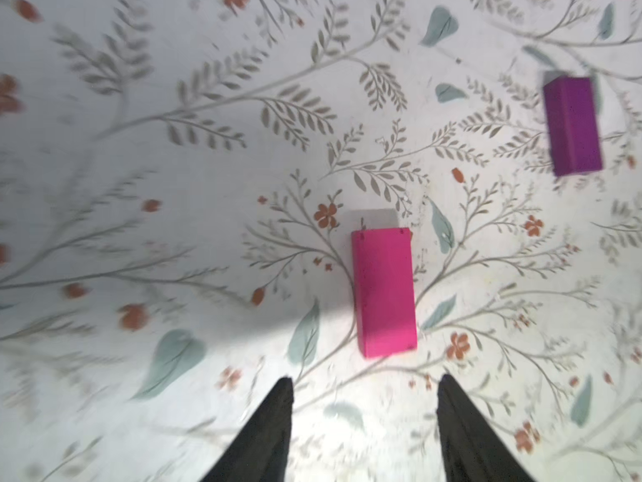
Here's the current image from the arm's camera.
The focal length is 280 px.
[INFO] sideways alignment to the dark pink block seen at 568,93: right 5 inches
[INFO] end effector advance needed to reach the dark pink block seen at 568,93: 5 inches
[INFO] vertical TCP jog to the dark pink block seen at 568,93 in wrist frame: up 3 inches
